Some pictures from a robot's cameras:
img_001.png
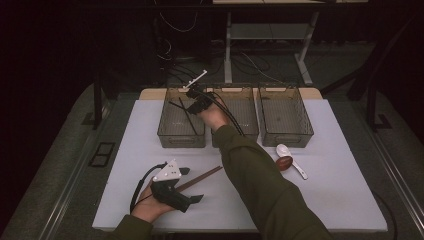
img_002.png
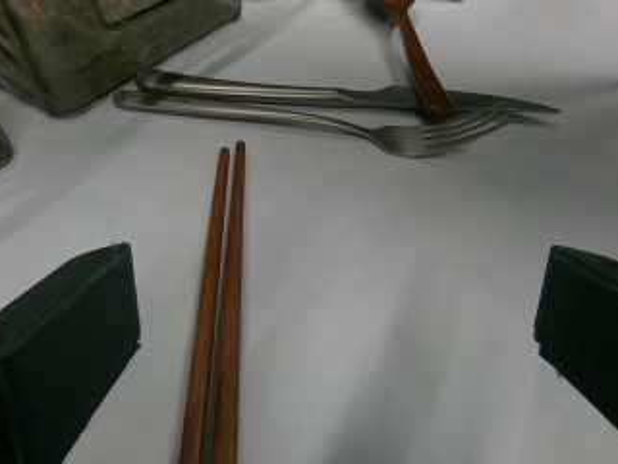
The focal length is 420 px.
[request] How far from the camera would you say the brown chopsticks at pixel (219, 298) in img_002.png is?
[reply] Around 14.7cm.
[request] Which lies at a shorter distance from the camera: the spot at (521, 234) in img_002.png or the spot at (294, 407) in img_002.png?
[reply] The spot at (294, 407) in img_002.png is nearer.
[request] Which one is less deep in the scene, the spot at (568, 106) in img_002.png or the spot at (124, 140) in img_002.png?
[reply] The spot at (124, 140) in img_002.png is nearer the lens.
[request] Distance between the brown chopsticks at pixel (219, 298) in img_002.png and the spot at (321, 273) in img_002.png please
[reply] Just about 3.9cm.
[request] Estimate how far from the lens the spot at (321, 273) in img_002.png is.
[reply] I'd estimate 15.9cm.
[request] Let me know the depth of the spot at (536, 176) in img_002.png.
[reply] Around 21.0cm.
